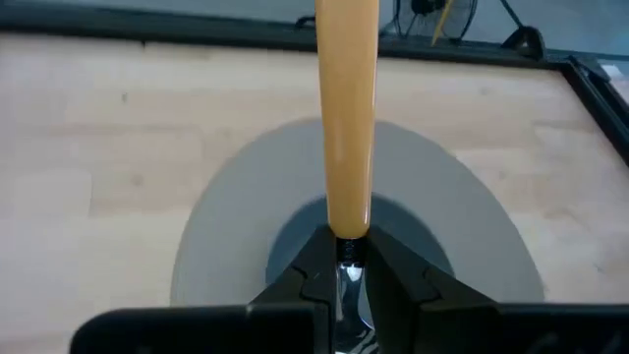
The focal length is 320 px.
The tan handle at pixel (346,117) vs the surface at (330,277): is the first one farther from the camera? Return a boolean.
true

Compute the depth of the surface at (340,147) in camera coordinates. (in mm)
around 96 millimeters

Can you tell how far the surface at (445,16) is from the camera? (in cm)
around 155 centimeters

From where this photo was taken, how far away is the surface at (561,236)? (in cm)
around 40 centimeters

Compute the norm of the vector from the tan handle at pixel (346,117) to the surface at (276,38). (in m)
around 0.36 meters

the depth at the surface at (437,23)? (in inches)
around 64 inches

